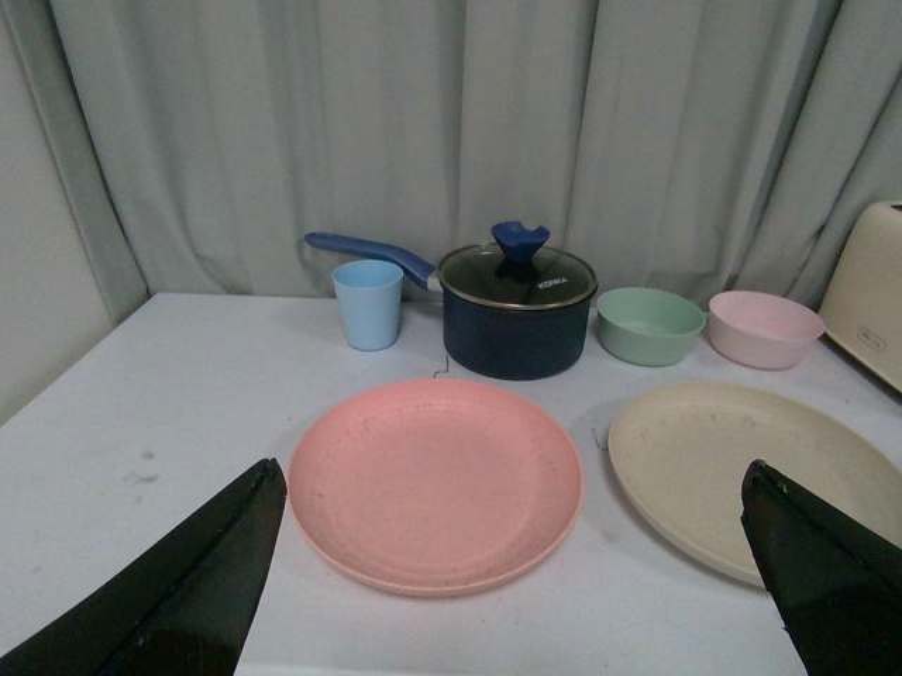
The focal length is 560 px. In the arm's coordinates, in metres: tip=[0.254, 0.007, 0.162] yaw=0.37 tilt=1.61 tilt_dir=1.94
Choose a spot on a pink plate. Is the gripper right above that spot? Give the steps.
Pink plate: pixel (439, 483)
Where the gripper would land: below the image
Offset right in the image ≈ -0.009 m
Offset up in the image ≈ 0.270 m
Image right, in the arm's axes = (cos(yaw), sin(yaw)) = (cos(0.37), sin(0.37)) = (0.932, 0.362)
Image up, in the arm's axes = (-sin(yaw), cos(yaw)) = (-0.362, 0.932)
Move = offset right · image right + offset up · image up = -0.009 · (0.932, 0.362) + 0.270 · (-0.362, 0.932) = (-0.106, 0.248) m
Target = tip + move = (0.254, 0.007) + (-0.106, 0.248) = (0.148, 0.255) m
Length of the move = √((-0.106)² + 0.248²) = 0.270 m
Lined up (within 0.02 m)? 0.270 ≥ 0.02, so no
